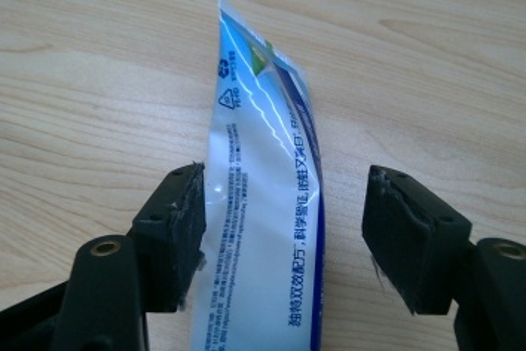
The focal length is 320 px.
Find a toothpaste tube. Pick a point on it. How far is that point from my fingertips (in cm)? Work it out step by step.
Where the fingertips would meet: at (283, 197), depth ≈ 11.2 cm
Toothpaste tube: at (257, 304), depth ≈ 9.6 cm
Forward = object depth - fingertip depth = 9.6 - 11.2 = -1.6 cm
Right of the fingertips ≈ -0.9 cm
Down from the fingertips ≈ 3.1 cm
Distance = sqrt(forward^2 + right^2 + down^2) = sqrt((-1.6)^2 + (-0.9)^2 + 3.1^2) = 3.6 cm
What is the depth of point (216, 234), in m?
0.099
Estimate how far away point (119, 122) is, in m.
0.146
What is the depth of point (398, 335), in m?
0.123
